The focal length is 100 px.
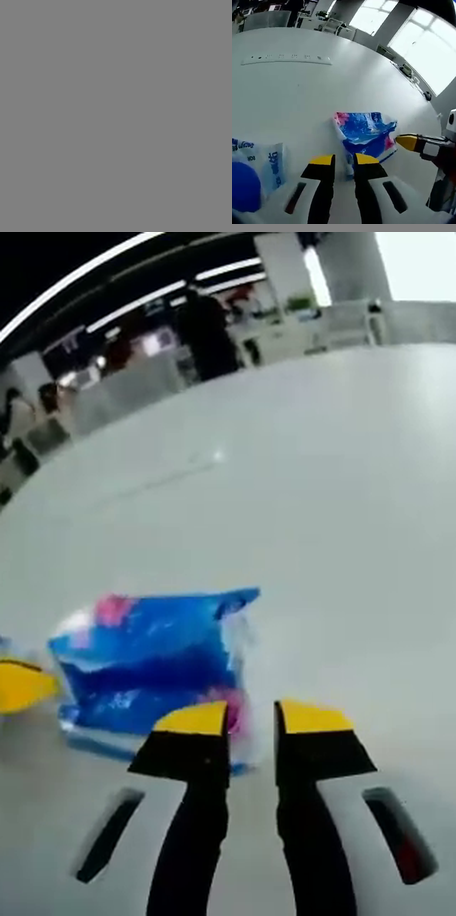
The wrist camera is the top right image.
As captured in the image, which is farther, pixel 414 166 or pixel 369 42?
pixel 369 42

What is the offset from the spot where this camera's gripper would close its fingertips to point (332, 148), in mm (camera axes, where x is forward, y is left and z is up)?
(17, 16, -5)

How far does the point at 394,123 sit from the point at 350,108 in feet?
0.32

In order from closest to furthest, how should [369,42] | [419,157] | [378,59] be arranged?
[419,157] < [378,59] < [369,42]

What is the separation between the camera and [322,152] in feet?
0.43

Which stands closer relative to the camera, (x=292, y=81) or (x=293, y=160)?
(x=293, y=160)

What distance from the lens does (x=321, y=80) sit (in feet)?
0.73

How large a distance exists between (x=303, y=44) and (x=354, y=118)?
0.38m

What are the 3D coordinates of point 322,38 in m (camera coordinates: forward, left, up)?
(0.451, 0.128, 0.426)

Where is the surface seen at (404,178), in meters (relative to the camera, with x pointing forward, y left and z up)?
(0.155, -0.138, -0.153)

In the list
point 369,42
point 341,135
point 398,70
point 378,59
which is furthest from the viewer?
point 369,42

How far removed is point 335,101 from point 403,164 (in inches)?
8.62

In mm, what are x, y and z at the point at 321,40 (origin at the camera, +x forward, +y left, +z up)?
(429, 123, 394)

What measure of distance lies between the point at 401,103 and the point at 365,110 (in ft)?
0.78

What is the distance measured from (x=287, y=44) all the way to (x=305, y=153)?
39.6 centimetres

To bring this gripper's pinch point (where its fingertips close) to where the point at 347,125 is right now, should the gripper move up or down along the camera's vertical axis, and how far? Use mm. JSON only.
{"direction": "up", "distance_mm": 26}

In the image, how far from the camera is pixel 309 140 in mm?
133

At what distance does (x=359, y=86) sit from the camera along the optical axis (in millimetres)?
276

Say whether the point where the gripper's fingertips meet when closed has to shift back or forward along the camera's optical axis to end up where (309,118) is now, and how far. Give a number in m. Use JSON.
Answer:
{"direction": "forward", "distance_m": 0.029}

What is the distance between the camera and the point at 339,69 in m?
0.29

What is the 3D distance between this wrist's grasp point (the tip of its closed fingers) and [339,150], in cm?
2.2

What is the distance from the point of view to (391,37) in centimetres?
182.3

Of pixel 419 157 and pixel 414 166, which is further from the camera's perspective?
pixel 419 157

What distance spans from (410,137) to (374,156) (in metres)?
0.08

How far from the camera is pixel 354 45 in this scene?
2.087 feet

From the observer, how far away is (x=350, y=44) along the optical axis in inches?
24.17

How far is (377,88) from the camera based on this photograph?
330 millimetres
